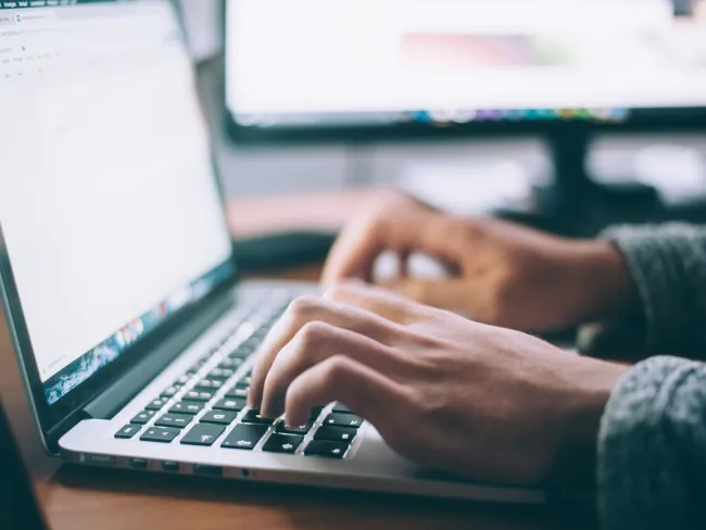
How far from the camera would you say the laptop key seen at 244,437 is (cm)? Answer in JSON.
=> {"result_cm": 52.7}
If I'm looking through this camera, how far away is the laptop keyboard (cm)? Answer in JSON.
=> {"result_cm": 55.4}
